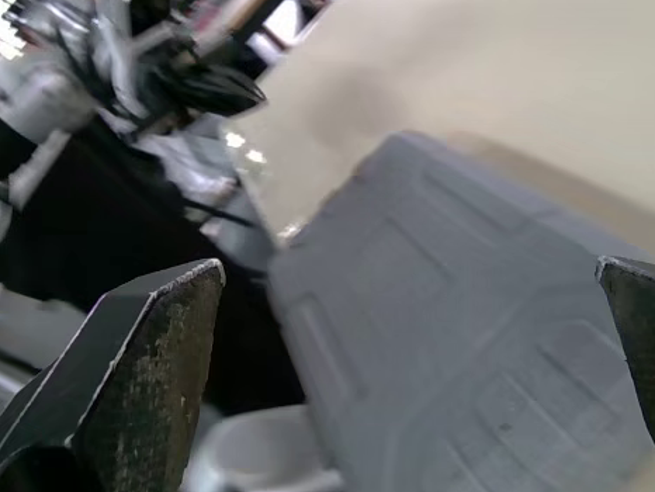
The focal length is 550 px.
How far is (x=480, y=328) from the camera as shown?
17.4cm

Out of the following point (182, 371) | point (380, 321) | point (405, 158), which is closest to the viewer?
point (182, 371)

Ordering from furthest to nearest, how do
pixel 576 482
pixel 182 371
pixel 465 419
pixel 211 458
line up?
1. pixel 211 458
2. pixel 465 419
3. pixel 576 482
4. pixel 182 371

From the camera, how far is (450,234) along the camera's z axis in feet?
0.658

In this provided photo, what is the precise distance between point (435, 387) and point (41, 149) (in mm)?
407

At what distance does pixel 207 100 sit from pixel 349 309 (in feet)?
0.642

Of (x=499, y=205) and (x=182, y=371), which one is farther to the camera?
(x=499, y=205)

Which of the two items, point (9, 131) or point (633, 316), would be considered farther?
point (9, 131)

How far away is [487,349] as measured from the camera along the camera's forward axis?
18.1 centimetres

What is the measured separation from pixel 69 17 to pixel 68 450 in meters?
0.429

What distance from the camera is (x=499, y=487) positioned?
152mm

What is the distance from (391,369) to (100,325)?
0.488 feet

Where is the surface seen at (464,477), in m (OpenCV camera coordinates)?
(0.040, 0.068, 0.160)

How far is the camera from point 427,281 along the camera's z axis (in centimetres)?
19.3

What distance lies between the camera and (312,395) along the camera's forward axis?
0.733 ft

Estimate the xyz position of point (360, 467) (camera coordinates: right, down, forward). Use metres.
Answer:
(0.011, 0.074, 0.184)

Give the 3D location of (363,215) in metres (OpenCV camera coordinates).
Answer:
(0.017, -0.015, 0.263)

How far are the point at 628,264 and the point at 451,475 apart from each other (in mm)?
100

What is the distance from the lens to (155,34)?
368 millimetres

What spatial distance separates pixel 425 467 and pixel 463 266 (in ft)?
0.215

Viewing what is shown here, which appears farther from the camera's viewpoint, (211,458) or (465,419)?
(211,458)

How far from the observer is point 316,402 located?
0.721 ft

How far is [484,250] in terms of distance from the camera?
0.184 meters
